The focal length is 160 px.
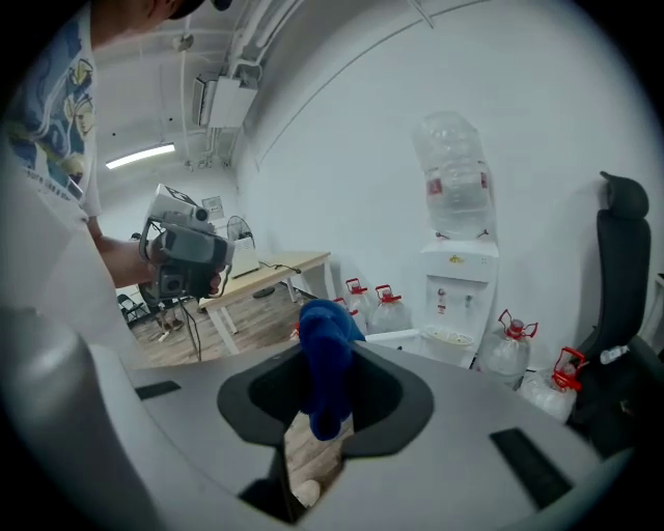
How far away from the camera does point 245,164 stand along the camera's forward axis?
2.611 meters

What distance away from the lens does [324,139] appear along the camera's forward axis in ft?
3.658

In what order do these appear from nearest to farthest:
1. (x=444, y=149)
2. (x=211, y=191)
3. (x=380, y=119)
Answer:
(x=444, y=149) → (x=380, y=119) → (x=211, y=191)

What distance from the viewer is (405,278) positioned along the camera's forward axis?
3.379ft

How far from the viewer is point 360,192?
3.510 feet

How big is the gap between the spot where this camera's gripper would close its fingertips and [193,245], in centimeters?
14.8

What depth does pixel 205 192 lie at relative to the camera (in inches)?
121.32

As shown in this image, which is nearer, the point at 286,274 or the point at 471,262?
the point at 471,262

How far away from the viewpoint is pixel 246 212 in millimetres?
3261

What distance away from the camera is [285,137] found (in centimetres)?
145.9

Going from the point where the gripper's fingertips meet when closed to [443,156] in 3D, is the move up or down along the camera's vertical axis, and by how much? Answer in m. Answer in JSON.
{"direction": "up", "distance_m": 0.450}

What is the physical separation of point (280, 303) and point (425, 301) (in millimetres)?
2109

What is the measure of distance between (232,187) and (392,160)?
165.71 inches

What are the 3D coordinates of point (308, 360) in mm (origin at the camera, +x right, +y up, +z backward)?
(-15, -59, -86)

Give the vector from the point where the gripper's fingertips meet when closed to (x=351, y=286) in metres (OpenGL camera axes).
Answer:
(0.149, -0.132, -1.114)

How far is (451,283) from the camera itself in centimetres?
55.2

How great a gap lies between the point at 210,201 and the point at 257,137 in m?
2.304

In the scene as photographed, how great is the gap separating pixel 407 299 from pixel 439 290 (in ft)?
1.597

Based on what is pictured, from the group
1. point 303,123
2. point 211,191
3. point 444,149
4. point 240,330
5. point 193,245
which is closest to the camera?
point 193,245

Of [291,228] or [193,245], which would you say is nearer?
[193,245]

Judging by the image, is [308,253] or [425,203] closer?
[425,203]

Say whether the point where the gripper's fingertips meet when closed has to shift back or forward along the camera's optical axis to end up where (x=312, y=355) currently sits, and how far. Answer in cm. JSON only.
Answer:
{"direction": "back", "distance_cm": 2.2}

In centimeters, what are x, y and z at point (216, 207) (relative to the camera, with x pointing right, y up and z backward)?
(-295.0, 140.0, -330.6)

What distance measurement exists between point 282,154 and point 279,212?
0.761 meters

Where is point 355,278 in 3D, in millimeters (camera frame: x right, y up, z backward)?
(183, -125, -1277)

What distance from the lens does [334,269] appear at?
157.1 cm

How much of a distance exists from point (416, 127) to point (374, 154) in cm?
46.0
